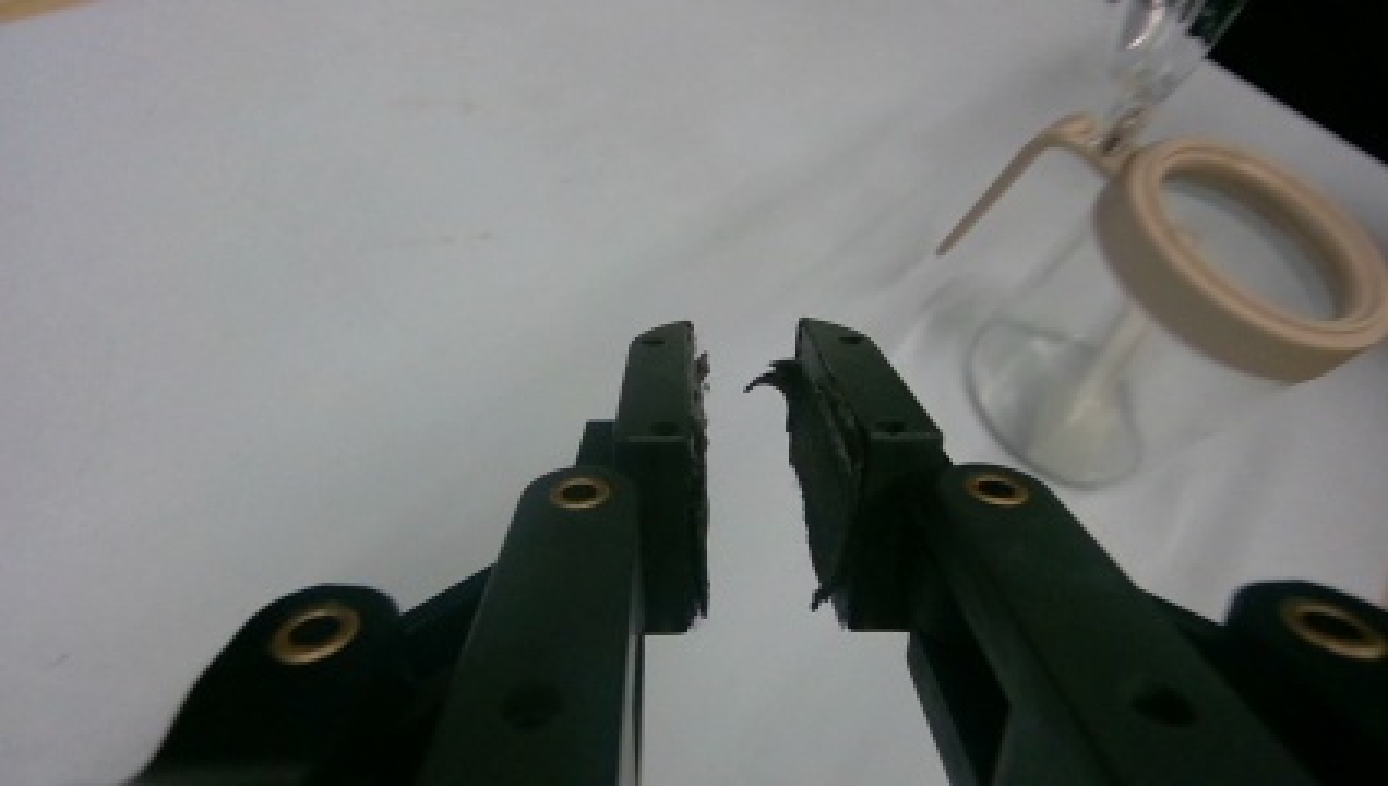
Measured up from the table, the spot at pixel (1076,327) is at 4cm.
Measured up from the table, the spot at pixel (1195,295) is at 9cm.
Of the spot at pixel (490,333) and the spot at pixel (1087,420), the spot at pixel (490,333) is lower.
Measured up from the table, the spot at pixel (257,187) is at 0cm.
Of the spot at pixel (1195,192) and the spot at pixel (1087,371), the spot at pixel (1087,371) is lower.
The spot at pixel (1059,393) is 2cm above the table.
